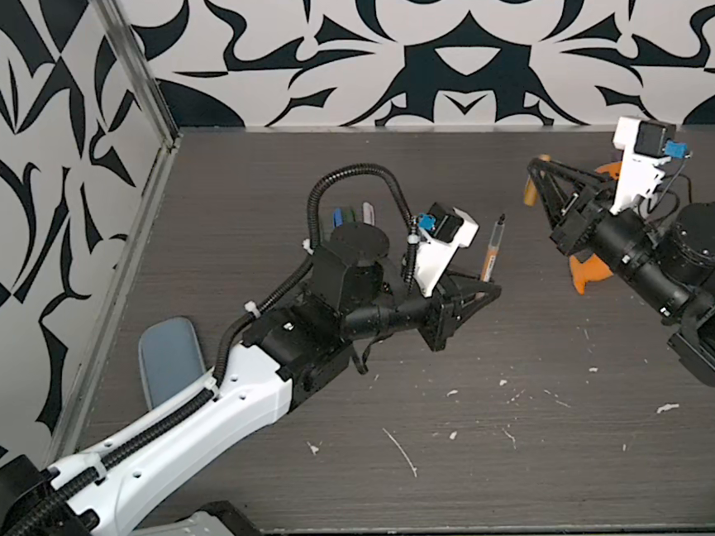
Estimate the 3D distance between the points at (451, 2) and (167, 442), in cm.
83.4
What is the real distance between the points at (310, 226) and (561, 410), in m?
0.52
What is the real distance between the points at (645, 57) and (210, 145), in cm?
86.3
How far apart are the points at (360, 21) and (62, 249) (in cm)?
60.7
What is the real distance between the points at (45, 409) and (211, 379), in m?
0.56
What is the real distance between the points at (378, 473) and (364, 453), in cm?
3.5
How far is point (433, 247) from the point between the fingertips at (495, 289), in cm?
12.5
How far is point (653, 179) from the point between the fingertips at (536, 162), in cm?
12.7
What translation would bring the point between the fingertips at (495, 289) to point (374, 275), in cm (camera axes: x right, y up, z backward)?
-12.6, 3.3, 13.8
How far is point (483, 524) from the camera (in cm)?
79.5
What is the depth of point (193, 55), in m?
1.16
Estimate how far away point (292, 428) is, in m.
0.87
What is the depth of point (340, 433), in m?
0.87
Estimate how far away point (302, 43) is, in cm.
114.1
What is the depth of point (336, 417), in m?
0.88
